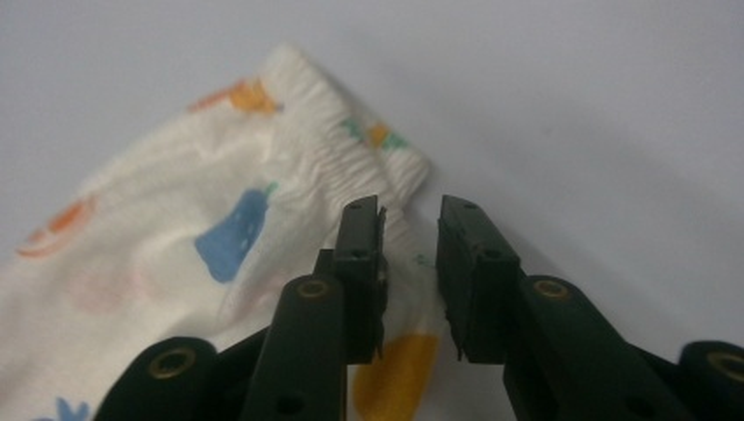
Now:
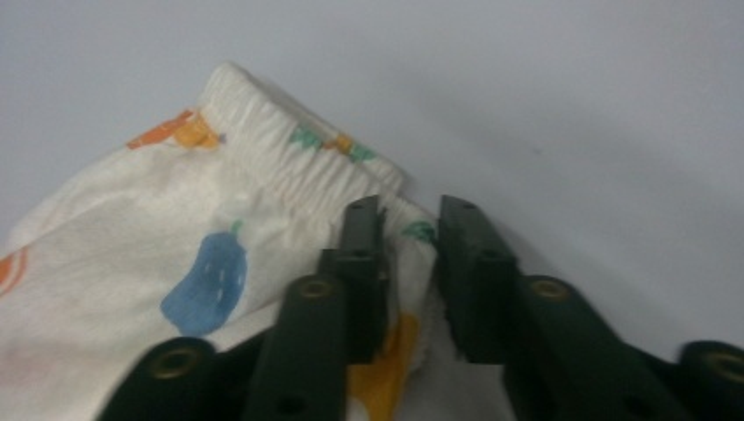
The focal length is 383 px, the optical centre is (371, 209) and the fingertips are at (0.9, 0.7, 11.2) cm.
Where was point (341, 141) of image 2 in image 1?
[377, 129]
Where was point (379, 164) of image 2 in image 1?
[410, 154]
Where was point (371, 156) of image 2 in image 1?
[403, 146]
